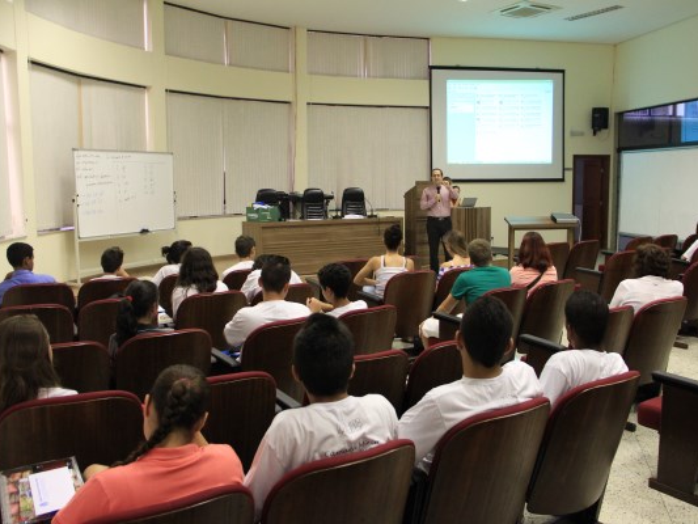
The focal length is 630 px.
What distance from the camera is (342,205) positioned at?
976 cm

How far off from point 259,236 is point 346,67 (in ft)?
13.2

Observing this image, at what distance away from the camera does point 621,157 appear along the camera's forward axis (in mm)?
11671

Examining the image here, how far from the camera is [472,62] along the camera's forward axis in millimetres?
11048

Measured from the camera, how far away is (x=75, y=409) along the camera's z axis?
184cm

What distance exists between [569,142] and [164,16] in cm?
729

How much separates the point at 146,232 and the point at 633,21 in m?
8.15

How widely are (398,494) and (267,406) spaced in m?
0.75

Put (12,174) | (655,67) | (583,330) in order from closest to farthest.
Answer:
(583,330)
(12,174)
(655,67)

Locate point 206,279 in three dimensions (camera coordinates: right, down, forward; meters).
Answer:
(-0.86, 0.11, 3.82)

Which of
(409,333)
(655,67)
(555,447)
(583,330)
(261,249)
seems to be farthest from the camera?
(655,67)

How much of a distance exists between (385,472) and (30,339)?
4.07ft

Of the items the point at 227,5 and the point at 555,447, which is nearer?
the point at 555,447

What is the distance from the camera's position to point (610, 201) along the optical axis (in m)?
11.9

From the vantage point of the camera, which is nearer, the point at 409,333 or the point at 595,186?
the point at 409,333

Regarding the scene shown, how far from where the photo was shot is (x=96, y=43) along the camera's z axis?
7.65m

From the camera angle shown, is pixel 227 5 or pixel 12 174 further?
pixel 227 5

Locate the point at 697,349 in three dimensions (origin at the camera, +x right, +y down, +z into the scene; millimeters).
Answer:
(2788, 697, 4959)

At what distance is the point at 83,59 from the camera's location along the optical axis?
745 cm

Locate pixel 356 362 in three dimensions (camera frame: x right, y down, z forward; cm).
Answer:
(3, 36, 223)

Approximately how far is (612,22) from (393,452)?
10.4 meters

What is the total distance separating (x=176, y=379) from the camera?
5.07ft

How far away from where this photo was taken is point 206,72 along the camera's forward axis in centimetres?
928
